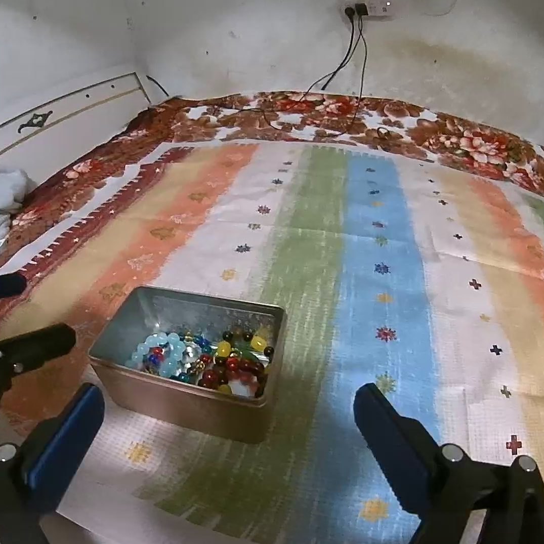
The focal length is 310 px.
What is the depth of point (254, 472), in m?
0.214
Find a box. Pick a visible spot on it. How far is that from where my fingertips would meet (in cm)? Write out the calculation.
Where the fingertips would meet: at (233, 387), depth: about 12.9 cm
Box: at (150, 310), depth: about 30.3 cm
Forward = object depth - fingertip depth = 30.3 - 12.9 = 17.4 cm
Right of the fingertips: about -8.1 cm
Down from the fingertips: about -2.7 cm
Total distance = sqrt(forward^2 + right^2 + down^2) = sqrt(17.4^2 + (-8.1)^2 + (-2.7)^2) = 19.4 cm
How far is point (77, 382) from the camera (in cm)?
28.4
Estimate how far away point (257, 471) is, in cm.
21.4
